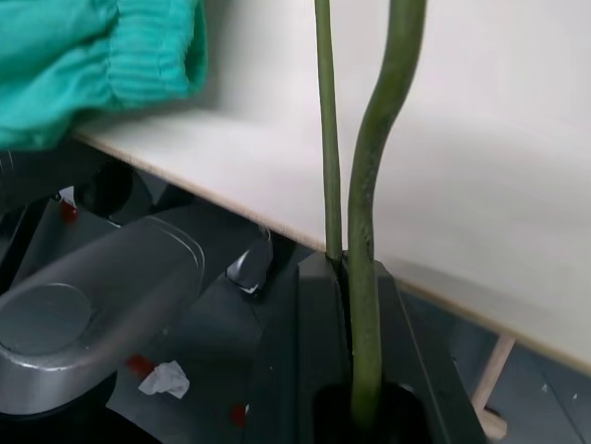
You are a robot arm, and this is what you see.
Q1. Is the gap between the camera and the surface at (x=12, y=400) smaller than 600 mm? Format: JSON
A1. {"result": true}

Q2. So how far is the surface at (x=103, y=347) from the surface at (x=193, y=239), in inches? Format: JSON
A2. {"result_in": 5.2}

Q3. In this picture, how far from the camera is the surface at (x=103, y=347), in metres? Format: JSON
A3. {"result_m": 0.262}

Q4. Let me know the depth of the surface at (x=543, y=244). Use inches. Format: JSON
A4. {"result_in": 4.6}

